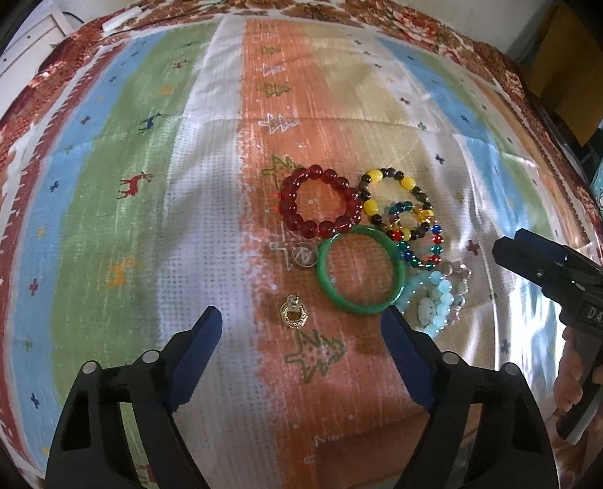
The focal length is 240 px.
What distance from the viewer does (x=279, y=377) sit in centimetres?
13.9

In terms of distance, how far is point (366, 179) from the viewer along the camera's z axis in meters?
0.209

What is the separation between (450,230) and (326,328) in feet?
0.529

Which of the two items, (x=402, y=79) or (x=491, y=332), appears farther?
(x=402, y=79)

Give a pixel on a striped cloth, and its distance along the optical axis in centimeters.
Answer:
[204,209], 17.4 centimeters

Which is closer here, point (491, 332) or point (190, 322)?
point (190, 322)

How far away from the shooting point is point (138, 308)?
13.7 centimetres

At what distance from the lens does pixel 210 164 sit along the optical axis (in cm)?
19.1

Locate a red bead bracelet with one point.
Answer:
(320, 200)

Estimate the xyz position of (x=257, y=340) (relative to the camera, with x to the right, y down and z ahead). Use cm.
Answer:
(-2.9, 6.4, 14.7)

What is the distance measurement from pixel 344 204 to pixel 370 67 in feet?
0.995

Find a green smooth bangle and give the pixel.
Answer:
[360,269]

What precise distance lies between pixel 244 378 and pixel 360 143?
0.239 meters

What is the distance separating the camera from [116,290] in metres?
0.138

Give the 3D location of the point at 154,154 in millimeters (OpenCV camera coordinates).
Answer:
(-140, -86, 186)

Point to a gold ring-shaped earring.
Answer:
(293, 313)

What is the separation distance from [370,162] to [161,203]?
0.198 meters

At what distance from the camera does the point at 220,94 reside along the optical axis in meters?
0.234

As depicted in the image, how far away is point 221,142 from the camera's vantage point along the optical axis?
0.666ft

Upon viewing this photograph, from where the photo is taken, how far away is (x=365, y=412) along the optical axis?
0.137 metres

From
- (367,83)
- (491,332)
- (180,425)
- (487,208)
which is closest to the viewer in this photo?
(180,425)
